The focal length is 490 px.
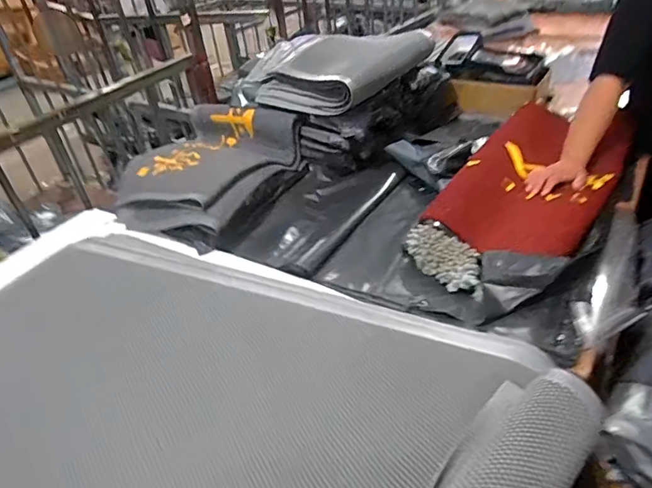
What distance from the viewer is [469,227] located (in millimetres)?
1098

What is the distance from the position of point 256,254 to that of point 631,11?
42.43 inches

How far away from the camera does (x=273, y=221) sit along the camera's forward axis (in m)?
1.236

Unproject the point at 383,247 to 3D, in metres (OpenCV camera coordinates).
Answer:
(0.128, 0.008, 1.088)

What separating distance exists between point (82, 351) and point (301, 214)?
1.902 feet

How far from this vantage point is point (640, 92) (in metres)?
1.278

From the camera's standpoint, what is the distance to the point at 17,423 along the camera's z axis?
89.4 cm

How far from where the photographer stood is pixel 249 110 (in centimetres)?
144.8

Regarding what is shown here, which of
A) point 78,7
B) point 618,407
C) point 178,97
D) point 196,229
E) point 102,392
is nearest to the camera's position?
point 618,407

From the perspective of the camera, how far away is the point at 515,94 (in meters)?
1.489

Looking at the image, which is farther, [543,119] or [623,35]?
[543,119]

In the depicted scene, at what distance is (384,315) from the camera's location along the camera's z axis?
0.866 metres

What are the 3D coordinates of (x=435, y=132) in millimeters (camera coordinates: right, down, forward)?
(360, -368, 1618)

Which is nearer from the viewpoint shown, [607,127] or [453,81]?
[607,127]

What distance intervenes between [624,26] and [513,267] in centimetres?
75.9

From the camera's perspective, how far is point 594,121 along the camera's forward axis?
118.9 cm

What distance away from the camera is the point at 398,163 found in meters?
1.356

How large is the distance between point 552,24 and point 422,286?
2.052 metres

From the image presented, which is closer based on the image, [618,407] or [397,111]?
[618,407]

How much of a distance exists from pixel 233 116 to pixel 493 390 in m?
1.078

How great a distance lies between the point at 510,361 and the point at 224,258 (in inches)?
25.48

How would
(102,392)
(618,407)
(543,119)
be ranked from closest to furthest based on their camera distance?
(618,407) → (102,392) → (543,119)

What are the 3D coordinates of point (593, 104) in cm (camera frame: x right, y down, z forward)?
(64.1, -33.5, 117.6)
